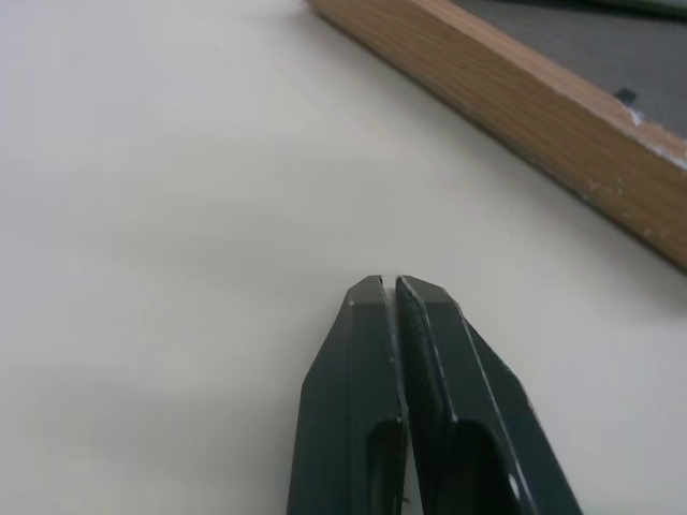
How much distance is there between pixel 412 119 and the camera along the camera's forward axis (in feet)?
0.447

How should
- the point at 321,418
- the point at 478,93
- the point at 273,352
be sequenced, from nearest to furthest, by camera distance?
1. the point at 321,418
2. the point at 273,352
3. the point at 478,93

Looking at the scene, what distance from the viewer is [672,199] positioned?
9.7 centimetres

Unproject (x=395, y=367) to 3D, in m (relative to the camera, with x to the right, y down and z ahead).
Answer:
(0.008, 0.016, 0.063)

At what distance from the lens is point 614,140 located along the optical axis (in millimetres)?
99

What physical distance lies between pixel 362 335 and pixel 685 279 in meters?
0.093

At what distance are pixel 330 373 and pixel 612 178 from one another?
9.0 cm

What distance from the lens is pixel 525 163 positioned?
0.414ft

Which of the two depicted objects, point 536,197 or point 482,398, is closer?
point 482,398

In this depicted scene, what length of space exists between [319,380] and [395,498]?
0.020 meters

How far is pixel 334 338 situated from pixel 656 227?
0.088 metres

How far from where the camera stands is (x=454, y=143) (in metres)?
0.130

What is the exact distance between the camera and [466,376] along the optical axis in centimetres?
6.3

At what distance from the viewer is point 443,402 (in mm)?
60

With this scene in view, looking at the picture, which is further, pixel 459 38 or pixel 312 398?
pixel 459 38

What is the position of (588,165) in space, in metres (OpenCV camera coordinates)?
(0.064, -0.024, 0.109)

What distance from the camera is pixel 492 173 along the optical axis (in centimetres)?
12.4

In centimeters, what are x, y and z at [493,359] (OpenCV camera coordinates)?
(2.4, 1.6, 6.8)

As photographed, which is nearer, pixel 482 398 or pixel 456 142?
pixel 482 398

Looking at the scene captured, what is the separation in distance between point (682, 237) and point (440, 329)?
0.074 m

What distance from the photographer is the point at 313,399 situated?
0.063 meters

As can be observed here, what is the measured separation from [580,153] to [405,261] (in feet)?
0.178

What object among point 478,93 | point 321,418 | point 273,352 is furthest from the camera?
point 478,93
